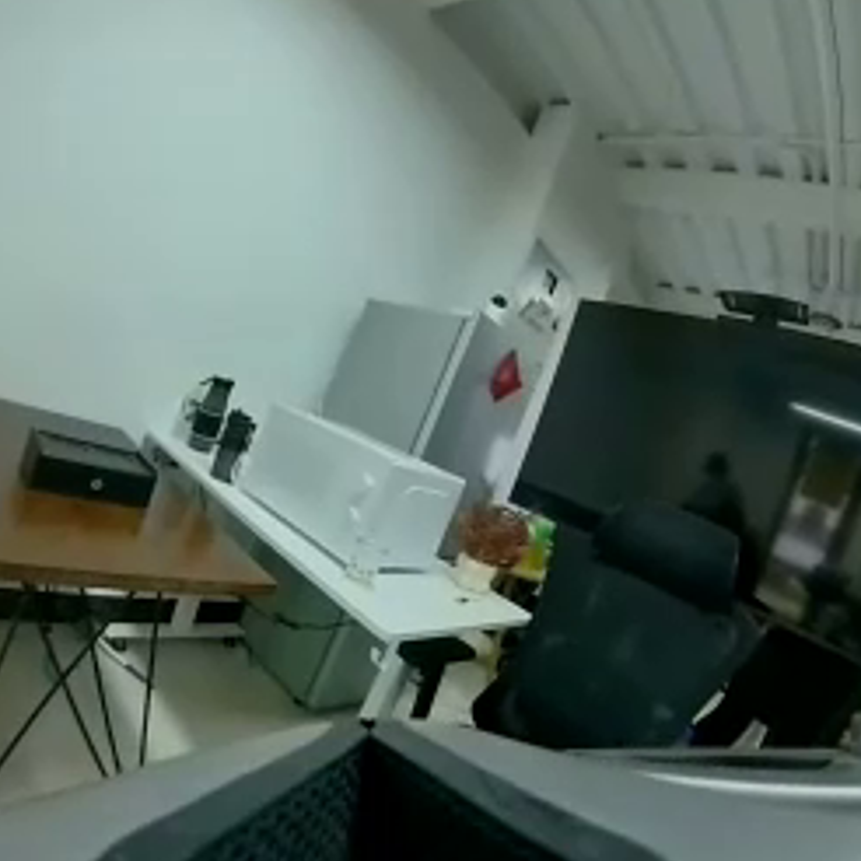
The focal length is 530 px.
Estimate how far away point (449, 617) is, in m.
1.045
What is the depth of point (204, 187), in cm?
150.8
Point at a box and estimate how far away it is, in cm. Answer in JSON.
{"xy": [85, 467], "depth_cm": 92.0}
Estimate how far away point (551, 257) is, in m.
2.381
